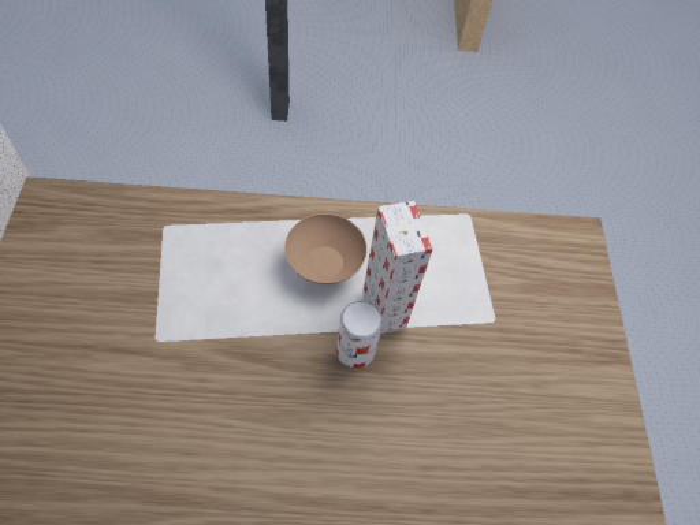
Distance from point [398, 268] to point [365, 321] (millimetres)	111 mm
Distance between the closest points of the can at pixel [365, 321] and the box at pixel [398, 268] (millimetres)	13 mm
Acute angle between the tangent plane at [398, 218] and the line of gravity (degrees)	90 deg
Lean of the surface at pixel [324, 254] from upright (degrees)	90 deg
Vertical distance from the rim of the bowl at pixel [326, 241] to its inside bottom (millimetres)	50 mm
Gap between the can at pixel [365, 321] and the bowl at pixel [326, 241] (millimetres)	74 mm
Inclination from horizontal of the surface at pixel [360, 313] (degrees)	0 deg
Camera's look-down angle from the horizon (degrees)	58 deg
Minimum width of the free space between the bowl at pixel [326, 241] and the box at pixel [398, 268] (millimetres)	16 mm
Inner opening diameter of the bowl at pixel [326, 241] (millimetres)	143 mm
